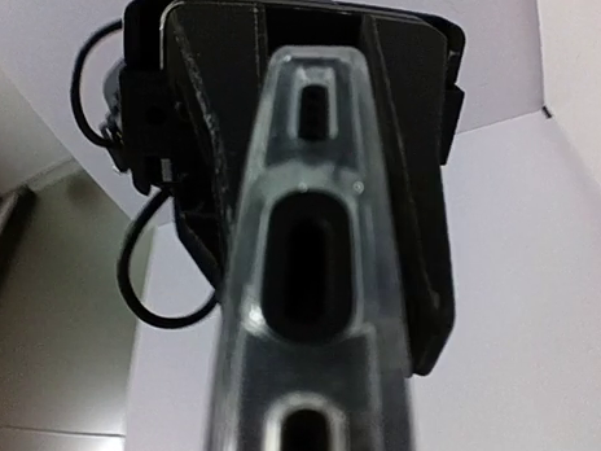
What distance is the surface at (439, 417) from the camera at in centimeters? Digits only. Answer: 53.9
What distance is the surface at (35, 200) from the camera at in centimeters? Digits only. Answer: 153.0
What distance is the surface at (9, 25) from the camera at in centimeters? Digits only. Answer: 63.0
What distance is the surface at (584, 153) from the camera at in centimeters? Digits only. Answer: 58.0
